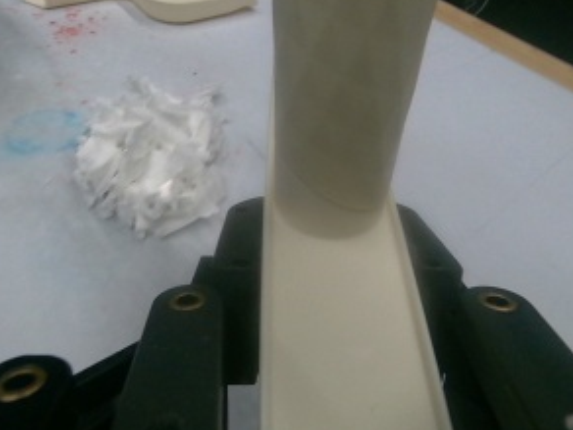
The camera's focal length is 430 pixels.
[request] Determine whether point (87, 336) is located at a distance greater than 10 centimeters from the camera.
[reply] Yes.
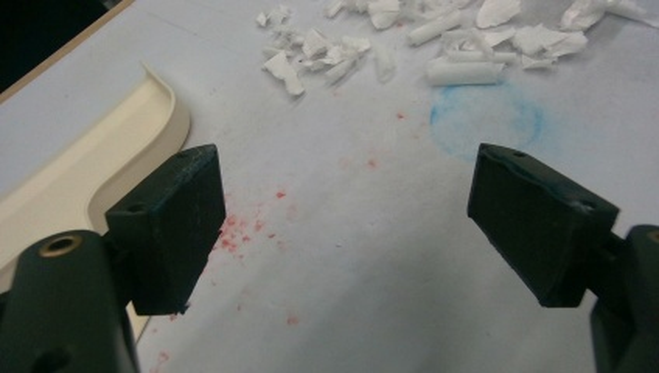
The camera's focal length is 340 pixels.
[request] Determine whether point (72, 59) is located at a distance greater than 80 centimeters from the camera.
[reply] No.
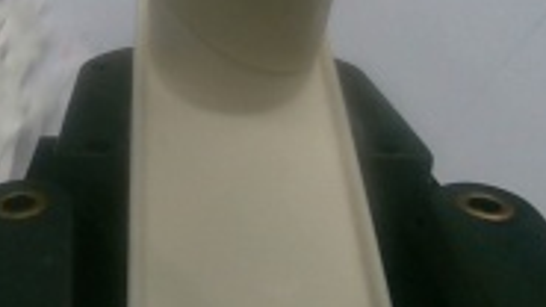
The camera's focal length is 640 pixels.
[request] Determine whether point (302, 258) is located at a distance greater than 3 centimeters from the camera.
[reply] Yes.
